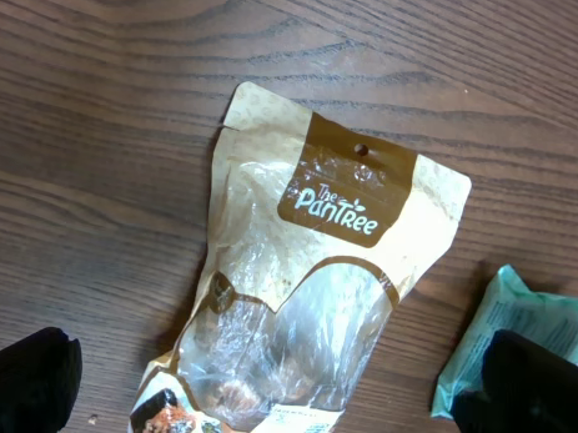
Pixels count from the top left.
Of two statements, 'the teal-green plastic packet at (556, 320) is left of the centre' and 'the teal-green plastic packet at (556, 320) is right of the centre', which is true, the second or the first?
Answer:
the second
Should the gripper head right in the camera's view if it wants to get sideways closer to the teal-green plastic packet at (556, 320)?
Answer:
yes
